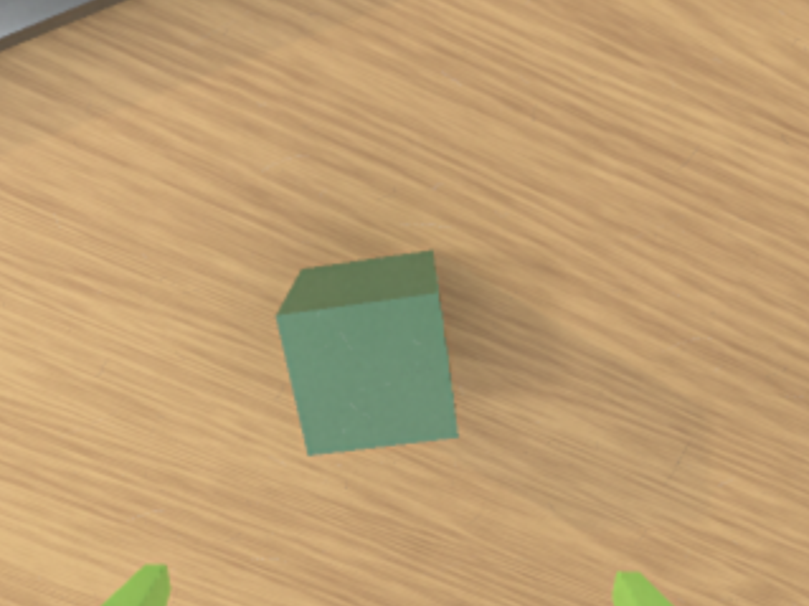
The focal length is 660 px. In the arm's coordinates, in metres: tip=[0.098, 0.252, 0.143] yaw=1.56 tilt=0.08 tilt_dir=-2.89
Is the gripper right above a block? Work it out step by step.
Block: at (368, 353)
Going straight down, the gripper lands at: (399, 387)
Error right in the picture ≈ -0.009 m
Error up in the picture ≈ 0.012 m
Picture right, in the arm's axes = (cos(yaw), sin(yaw)) = (cos(1.56), sin(1.56)) = (0.011, 1.000)
Picture up, in the arm's axes = (-sin(yaw), cos(yaw)) = (-1.000, 0.011)
Move = error right × picture right + error up × picture up = -0.009 × (0.011, 1.000) + 0.012 × (-1.000, 0.011) = (-0.012, -0.009) m
Goal = tip + move = (0.098, 0.252) + (-0.012, -0.009) = (0.086, 0.243) m
Length of the move = √((-0.012)² + (-0.009)²) = 0.015 m
Lined up (within 0.02 m)? 0.015 < 0.02, so yes
